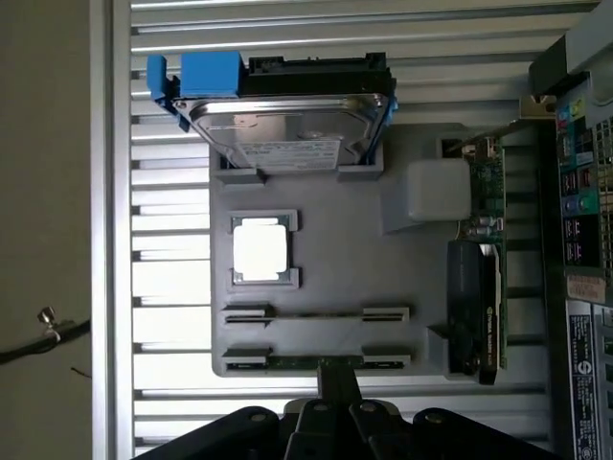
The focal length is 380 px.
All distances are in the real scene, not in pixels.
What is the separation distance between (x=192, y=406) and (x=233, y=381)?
0.136 ft

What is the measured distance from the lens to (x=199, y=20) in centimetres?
33.6

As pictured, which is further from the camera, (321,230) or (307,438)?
(321,230)

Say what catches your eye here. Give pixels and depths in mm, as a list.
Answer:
- hard drive (286,121): 186 mm
- grey holder tray (335,278): 311 mm
- taller green expansion card (485,278): 235 mm
- CPU (261,248): 301 mm
- ram (292,362): 299 mm

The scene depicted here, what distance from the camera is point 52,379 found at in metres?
1.267

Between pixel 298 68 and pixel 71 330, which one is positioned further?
pixel 71 330

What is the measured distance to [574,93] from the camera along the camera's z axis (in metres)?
0.275

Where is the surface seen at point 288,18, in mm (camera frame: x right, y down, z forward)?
(-15, -192, 332)

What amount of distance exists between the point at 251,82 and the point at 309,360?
0.717 ft

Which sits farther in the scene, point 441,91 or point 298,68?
point 441,91

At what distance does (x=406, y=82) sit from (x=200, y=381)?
0.312 metres

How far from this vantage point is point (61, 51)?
1.327m

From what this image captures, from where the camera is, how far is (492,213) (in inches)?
9.43

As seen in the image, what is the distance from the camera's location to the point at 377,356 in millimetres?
289

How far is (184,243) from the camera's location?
326 mm

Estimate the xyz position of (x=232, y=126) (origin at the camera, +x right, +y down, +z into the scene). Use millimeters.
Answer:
(-38, -55, 192)

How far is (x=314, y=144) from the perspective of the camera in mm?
224

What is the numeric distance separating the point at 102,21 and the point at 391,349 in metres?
0.382
